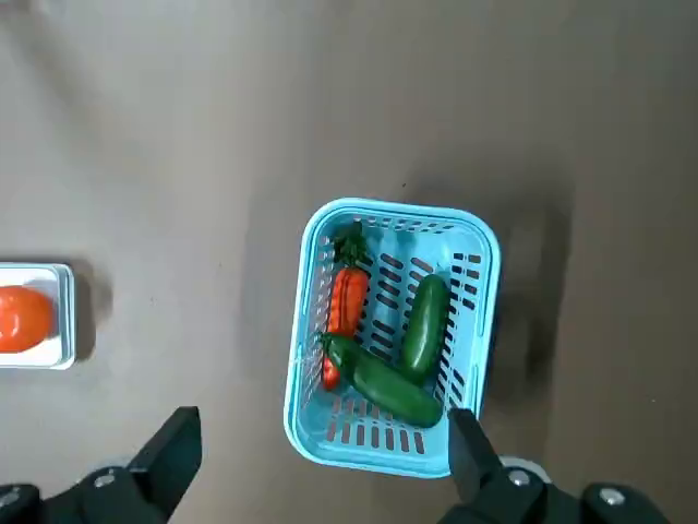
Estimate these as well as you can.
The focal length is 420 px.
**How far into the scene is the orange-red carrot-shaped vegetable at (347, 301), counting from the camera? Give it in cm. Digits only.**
54.0

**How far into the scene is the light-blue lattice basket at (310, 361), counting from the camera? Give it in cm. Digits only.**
48.7

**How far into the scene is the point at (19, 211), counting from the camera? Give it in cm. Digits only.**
59.7

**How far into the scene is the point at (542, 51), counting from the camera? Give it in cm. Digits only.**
55.2

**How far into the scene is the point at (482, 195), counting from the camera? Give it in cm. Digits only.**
56.5

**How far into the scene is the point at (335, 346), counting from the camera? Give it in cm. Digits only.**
52.3

